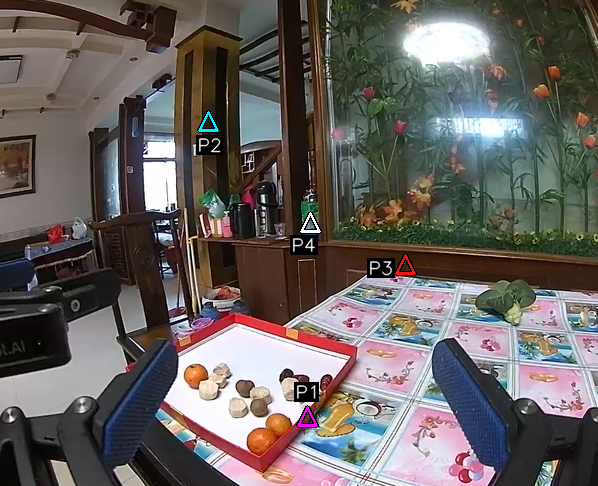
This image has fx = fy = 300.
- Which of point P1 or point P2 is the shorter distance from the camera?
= point P1
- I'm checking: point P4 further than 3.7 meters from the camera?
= no
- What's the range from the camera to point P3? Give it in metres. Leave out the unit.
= 1.50
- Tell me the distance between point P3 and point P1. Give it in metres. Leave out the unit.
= 1.31
